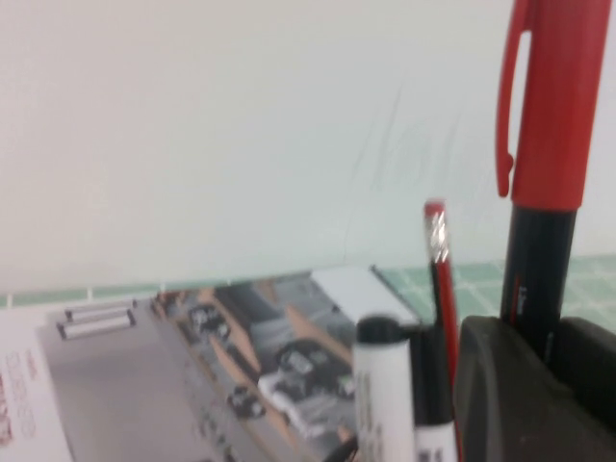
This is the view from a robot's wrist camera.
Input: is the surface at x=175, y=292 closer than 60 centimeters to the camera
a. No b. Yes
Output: b.
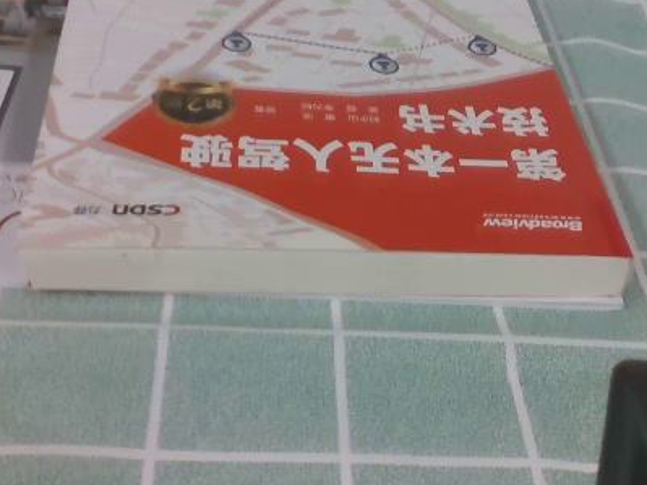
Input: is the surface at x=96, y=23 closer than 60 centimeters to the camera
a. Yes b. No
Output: a.
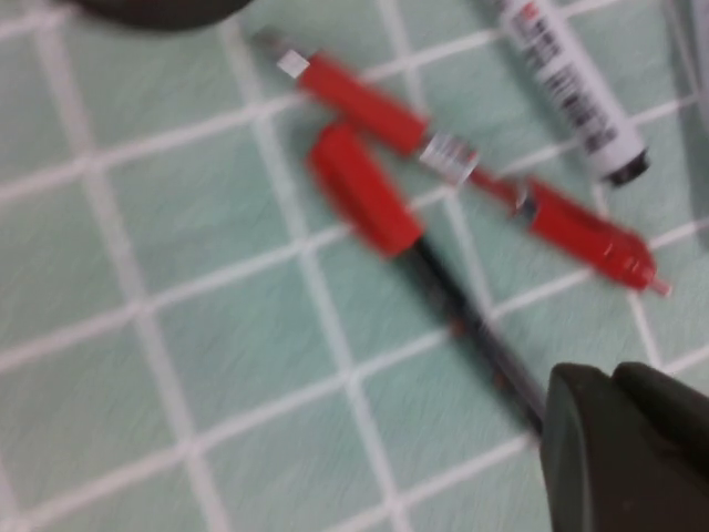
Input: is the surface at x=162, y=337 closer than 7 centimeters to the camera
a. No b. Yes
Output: a.
